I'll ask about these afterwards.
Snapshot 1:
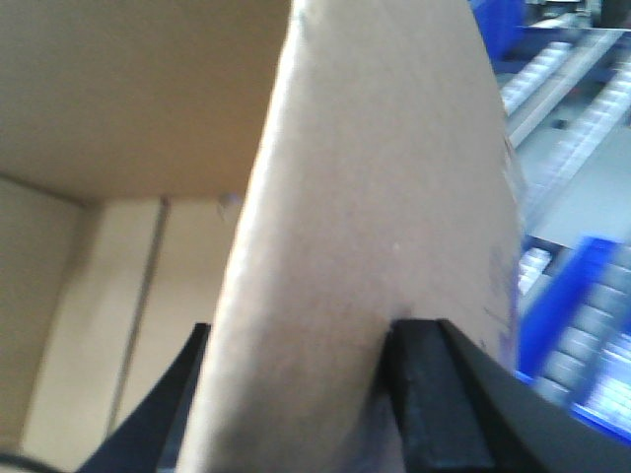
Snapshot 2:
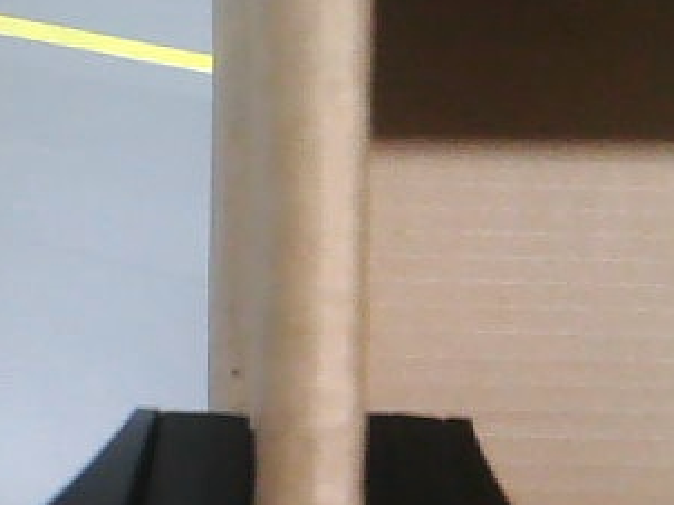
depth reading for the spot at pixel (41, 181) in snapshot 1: 16.7 in
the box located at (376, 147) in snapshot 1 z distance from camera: 4.0 in
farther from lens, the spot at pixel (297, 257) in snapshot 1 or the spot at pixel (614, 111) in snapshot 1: the spot at pixel (614, 111) in snapshot 1
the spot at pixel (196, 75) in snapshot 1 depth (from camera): 8.1 in
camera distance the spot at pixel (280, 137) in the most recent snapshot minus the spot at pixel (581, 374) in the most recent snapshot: -8.4 in
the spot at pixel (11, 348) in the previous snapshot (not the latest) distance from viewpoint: 16.6 in
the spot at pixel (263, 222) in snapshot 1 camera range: 3.0 in
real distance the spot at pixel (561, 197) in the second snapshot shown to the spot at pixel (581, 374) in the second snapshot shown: 2.0 in
